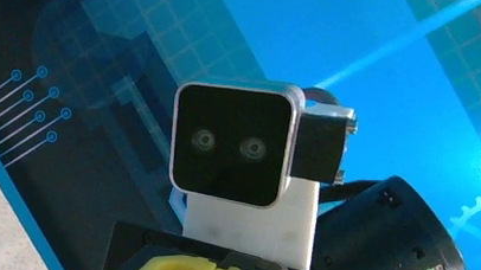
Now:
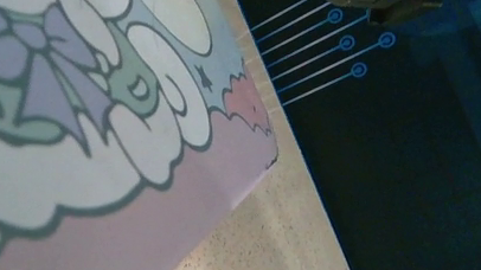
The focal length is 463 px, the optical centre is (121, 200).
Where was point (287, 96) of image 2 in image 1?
[6, 159]
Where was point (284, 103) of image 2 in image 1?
[5, 165]
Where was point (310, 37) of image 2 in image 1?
[14, 112]
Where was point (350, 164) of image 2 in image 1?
[60, 208]
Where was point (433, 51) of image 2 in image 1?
[96, 120]
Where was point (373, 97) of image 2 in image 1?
[65, 156]
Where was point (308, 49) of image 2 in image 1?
[14, 121]
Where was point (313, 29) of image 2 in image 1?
[14, 105]
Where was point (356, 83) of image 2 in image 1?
[52, 146]
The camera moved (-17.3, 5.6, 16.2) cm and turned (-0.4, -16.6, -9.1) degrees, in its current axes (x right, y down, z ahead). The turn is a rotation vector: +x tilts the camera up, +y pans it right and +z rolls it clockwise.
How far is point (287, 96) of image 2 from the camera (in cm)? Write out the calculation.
Match in image 1: (6, 159)
Lens distortion: small
With the camera's turn undone = (6, 159) rotated by (0.4, 16.6, 9.1) degrees = (150, 150)
Parallax in x = 150 - 287 = -137 px
Pixels from centre = 150 - 121 = 29 px
Depth = (focal length · move right - pixels from centre · move ahead) / parallax = (463 · (-17.3) - 29 · 16.2) / (-137) = (-8009.9 - 469.8) / (-137) = -8479.7 / (-137) = 61.9 cm
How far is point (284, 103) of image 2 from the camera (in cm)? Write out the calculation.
Match in image 1: (5, 165)
Lens distortion: small
With the camera's turn undone = (5, 165) rotated by (0.4, 16.6, 9.1) degrees = (148, 156)
Parallax in x = 148 - 284 = -136 px
Pixels from centre = 148 - 121 = 27 px
Depth = (focal length · move right - pixels from centre · move ahead) / parallax = (463 · (-17.3) - 27 · 16.2) / (-136) = (-8009.9 - 437.4) / (-136) = -8447.3 / (-136) = 62.1 cm
